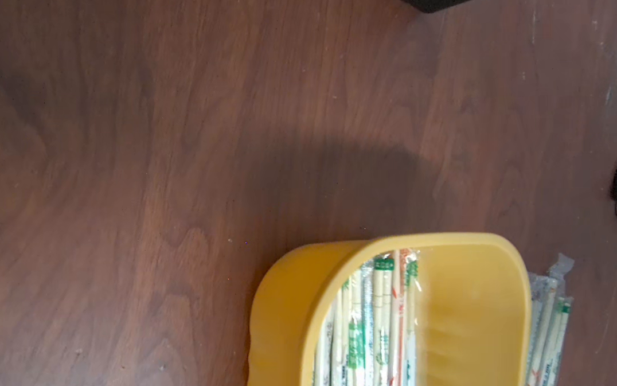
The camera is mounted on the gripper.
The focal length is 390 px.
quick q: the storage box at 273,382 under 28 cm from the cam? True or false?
true
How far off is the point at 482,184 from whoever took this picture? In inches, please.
13.3 in
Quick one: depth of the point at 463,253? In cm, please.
25.3 cm
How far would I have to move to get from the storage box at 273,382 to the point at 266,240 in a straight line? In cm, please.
7.1 cm
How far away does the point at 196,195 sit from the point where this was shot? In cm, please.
18.9 cm
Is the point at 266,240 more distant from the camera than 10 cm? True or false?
true
